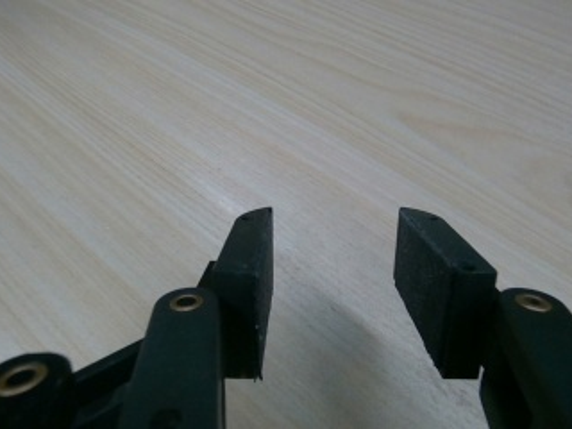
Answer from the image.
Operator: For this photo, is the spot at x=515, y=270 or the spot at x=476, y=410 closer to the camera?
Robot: The spot at x=476, y=410 is nearer the lens.
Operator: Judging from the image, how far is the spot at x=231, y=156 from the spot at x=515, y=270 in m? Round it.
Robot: I get 0.12m.
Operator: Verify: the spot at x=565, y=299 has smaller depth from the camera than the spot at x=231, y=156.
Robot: Yes
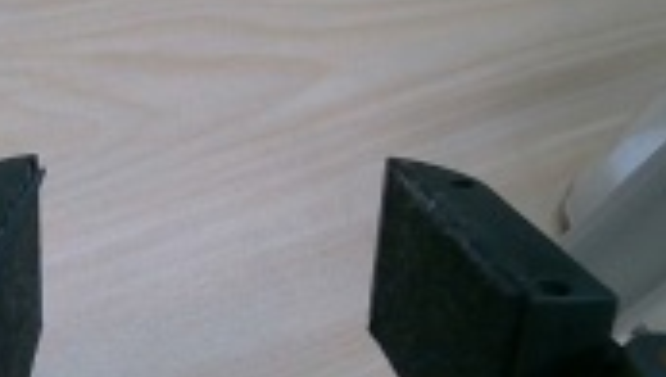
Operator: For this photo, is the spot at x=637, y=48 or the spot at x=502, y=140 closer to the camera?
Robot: The spot at x=502, y=140 is nearer the lens.
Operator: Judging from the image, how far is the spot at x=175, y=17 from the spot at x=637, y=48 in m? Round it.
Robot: I get 0.16m.
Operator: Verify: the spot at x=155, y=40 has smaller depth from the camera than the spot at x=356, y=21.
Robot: Yes
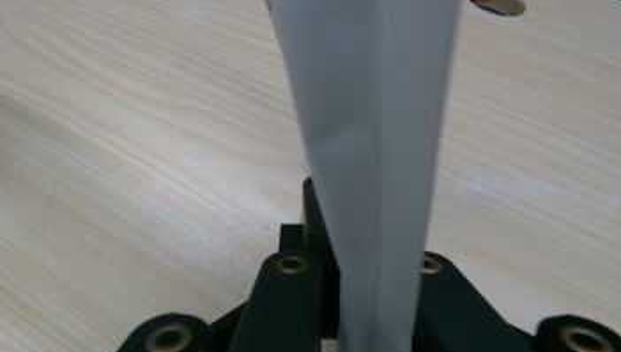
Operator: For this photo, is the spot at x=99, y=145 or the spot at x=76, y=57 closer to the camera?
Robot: The spot at x=99, y=145 is nearer the lens.
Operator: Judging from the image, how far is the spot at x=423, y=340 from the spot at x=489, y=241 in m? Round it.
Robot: I get 0.13m.
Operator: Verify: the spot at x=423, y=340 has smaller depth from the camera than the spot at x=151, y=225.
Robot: Yes
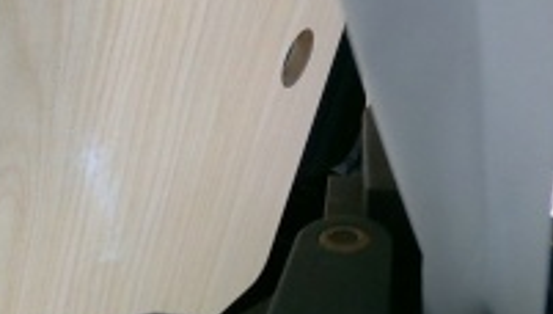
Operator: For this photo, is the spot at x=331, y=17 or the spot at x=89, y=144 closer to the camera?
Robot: The spot at x=89, y=144 is nearer the lens.
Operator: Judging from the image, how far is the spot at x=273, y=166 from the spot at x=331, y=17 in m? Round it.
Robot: I get 0.14m.
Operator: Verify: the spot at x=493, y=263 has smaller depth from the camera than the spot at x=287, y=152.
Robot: Yes
